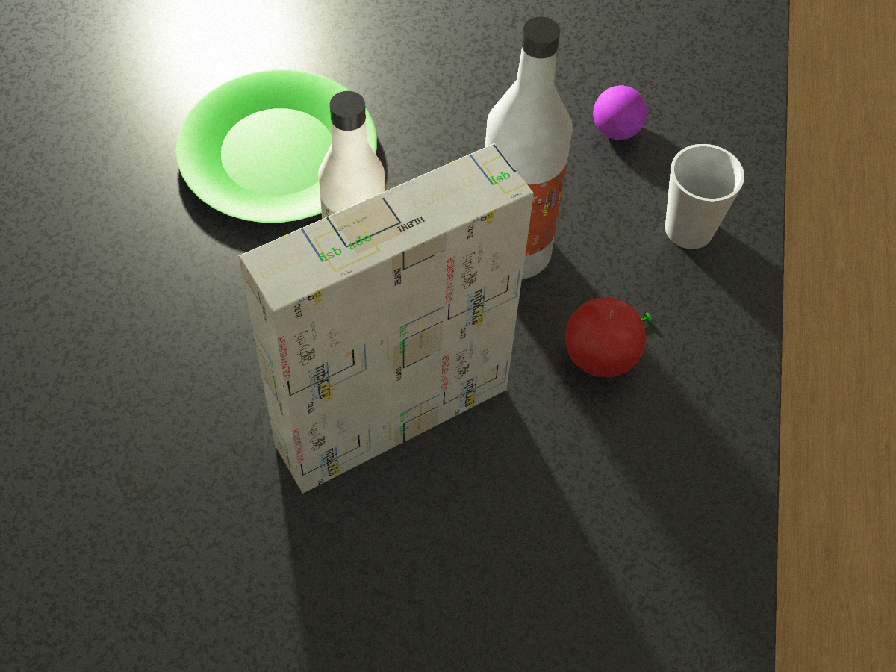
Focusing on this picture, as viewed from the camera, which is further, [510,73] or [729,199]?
[510,73]

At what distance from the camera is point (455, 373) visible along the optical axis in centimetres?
109.9

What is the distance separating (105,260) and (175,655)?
16.30 inches

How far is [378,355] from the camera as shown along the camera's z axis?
0.999m

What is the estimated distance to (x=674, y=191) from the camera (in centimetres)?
121.7

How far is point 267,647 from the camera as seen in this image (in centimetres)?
104.8

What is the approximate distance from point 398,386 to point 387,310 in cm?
12.5

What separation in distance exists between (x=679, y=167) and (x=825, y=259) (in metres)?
1.079

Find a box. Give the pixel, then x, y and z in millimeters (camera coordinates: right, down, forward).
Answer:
[389, 313], at (-45, -17, 957)

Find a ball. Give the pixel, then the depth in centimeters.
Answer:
(620, 112), 130.7 centimeters

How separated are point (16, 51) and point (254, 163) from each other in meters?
0.318

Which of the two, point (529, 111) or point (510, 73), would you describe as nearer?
point (529, 111)

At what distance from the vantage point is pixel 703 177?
1.262 metres

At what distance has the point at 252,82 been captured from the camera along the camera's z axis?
4.465ft

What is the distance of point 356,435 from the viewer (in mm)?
1090

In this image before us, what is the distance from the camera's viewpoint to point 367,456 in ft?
3.724

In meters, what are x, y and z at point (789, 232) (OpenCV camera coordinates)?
(0.612, -0.185, 2.254)

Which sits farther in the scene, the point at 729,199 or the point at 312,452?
the point at 729,199

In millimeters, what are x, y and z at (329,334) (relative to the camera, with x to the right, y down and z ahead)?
(-88, -1, 934)
